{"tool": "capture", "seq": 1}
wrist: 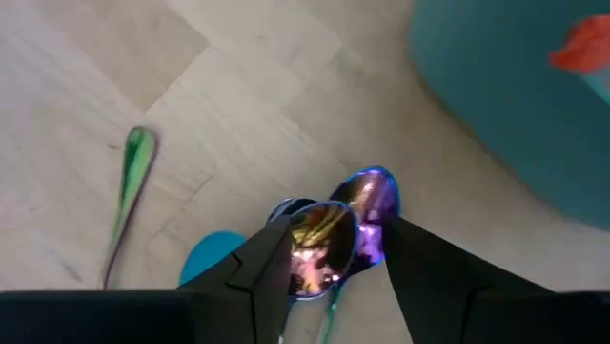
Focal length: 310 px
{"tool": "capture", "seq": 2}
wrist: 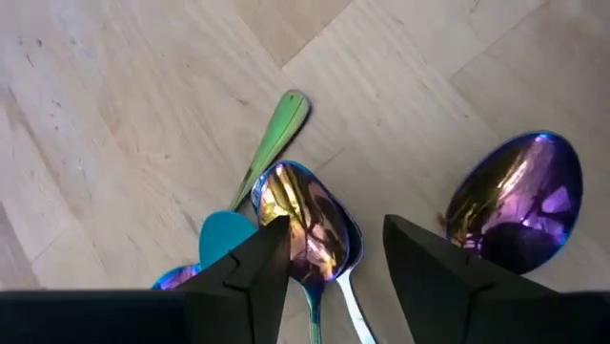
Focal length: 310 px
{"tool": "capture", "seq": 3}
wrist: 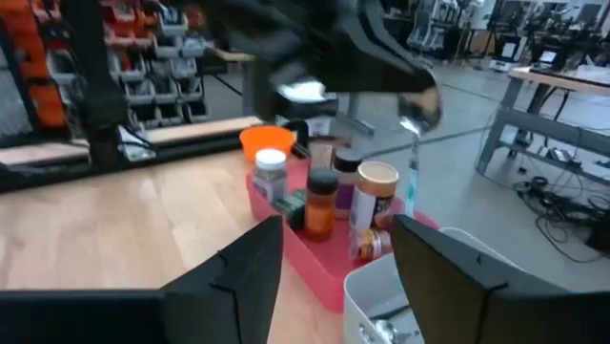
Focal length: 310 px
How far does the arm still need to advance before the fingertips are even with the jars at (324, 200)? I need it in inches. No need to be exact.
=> 12
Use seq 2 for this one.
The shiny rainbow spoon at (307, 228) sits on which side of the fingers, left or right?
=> left
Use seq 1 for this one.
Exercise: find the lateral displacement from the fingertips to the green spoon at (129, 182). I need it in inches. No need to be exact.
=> left 4
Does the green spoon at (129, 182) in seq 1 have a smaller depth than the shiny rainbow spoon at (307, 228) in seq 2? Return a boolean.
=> False
